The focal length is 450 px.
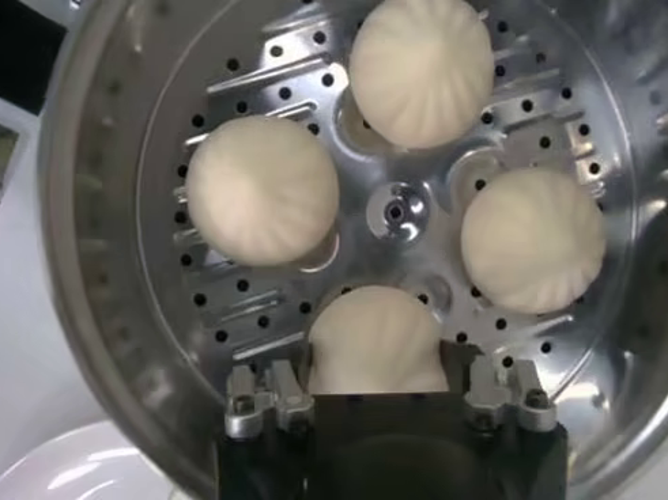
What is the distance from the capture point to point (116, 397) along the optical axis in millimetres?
182

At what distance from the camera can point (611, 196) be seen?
23.9cm

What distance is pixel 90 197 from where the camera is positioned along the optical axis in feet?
0.656

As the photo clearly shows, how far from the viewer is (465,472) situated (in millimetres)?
121

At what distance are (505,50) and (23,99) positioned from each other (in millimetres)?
925

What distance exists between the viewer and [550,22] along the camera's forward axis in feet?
0.764

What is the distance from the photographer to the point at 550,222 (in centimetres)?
20.6

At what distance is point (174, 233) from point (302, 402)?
0.134 metres

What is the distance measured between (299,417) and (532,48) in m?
0.226

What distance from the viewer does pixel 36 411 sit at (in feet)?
1.328

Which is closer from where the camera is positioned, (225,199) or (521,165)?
(225,199)

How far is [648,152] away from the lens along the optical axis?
0.224m

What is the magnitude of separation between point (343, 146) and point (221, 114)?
6.7 centimetres

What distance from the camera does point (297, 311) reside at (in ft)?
0.831

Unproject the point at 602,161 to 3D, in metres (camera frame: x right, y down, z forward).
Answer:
(0.149, -0.050, 0.239)

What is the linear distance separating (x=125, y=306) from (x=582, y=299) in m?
0.238

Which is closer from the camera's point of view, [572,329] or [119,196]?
[119,196]

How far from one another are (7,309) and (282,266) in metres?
0.297

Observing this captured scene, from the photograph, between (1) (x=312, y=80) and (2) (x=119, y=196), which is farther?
(1) (x=312, y=80)

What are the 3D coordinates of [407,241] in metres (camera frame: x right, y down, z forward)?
(0.041, -0.005, 0.246)

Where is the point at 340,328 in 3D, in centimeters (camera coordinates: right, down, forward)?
(0.4, 4.2, 24.1)
